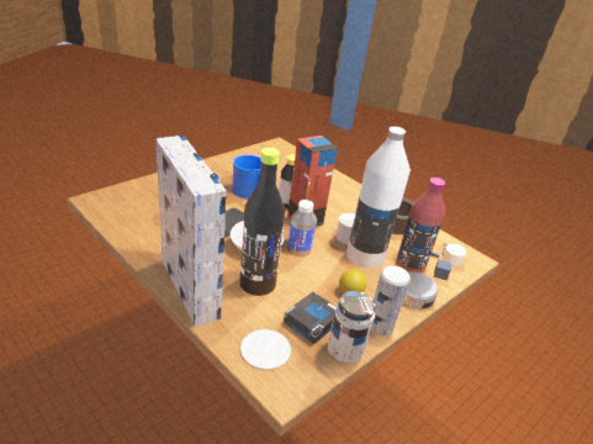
Operator: depth of the can located at <421, 291>
A rough figure will do. Don't use digits.
Robot: One hundred one centimetres
Operator: Which of the bottle located at <422, 228> or the mug located at <244, 176> is the shorter distance from the camera?
Robot: The bottle
Operator: Can you tell how far the box located at <191, 227> is from the camera? A rough figure will do. Don't use digits.
Robot: Seventy-nine centimetres
